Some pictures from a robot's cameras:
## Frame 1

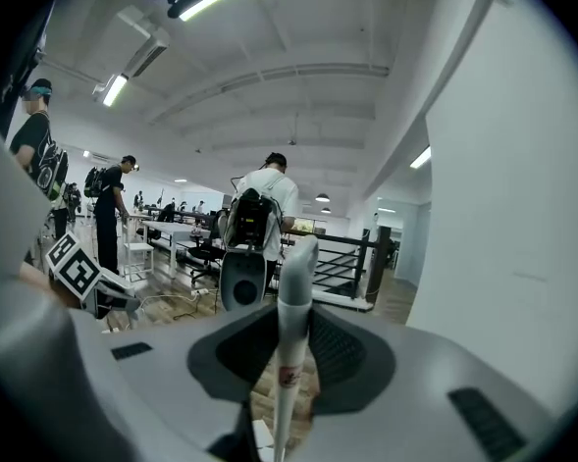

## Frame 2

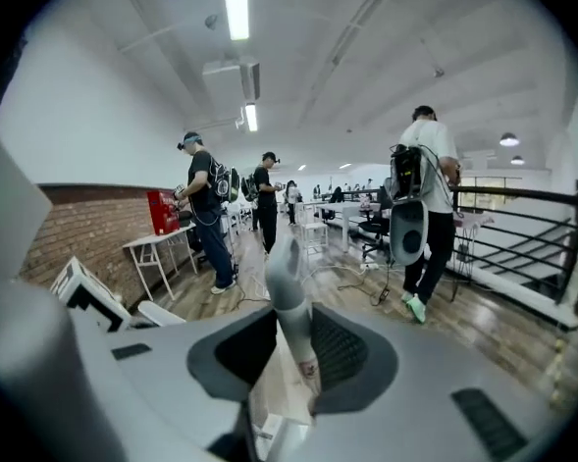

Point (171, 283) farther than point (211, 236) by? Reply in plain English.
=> Around 0.37 meters deeper.
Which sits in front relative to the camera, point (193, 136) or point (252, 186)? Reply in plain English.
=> Point (193, 136) sits closer.
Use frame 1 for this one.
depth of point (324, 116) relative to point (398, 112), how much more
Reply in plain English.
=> Just about 1.41 meters.
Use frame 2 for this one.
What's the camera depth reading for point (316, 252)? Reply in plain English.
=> The camera is 2.46 meters from point (316, 252).
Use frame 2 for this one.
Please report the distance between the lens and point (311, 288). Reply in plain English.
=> Roughly 1.53 meters from the viewpoint.
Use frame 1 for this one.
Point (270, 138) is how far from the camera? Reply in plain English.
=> Roughly 3.75 meters from the viewpoint.
